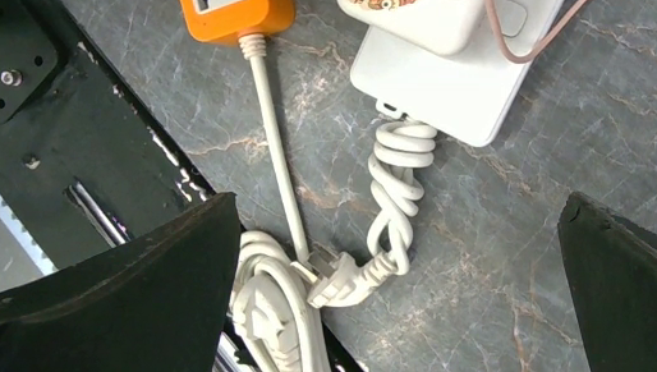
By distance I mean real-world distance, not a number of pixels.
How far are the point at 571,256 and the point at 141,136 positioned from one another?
0.284 metres

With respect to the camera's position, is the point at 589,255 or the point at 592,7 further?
the point at 592,7

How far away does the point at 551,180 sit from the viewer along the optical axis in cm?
27.6

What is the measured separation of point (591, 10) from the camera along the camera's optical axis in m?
0.254

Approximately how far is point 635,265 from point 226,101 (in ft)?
0.886

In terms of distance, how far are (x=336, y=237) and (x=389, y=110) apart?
0.263 feet

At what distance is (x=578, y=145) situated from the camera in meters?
0.268

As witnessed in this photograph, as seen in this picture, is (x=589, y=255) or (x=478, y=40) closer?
(x=589, y=255)

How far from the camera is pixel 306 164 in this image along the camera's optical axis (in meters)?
0.321

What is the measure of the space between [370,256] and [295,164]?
0.067 meters

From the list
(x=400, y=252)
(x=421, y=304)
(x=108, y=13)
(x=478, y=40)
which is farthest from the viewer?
(x=108, y=13)

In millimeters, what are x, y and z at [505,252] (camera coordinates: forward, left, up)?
(291, -96, -36)

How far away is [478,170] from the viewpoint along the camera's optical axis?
0.944 feet

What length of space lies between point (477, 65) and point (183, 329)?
18.4cm

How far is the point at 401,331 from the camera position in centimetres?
31.9

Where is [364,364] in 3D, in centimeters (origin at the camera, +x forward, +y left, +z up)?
(33.0, -2.3, -10.4)

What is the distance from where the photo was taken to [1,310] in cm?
8.1

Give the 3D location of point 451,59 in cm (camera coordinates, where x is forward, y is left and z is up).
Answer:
(25.3, -5.9, 6.0)

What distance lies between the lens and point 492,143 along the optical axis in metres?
0.283

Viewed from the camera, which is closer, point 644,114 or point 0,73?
point 644,114

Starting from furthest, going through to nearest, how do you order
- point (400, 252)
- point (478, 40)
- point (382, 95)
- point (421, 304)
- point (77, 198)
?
1. point (77, 198)
2. point (421, 304)
3. point (400, 252)
4. point (382, 95)
5. point (478, 40)

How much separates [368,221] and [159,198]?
0.133 metres

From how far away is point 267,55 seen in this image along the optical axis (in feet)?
1.042
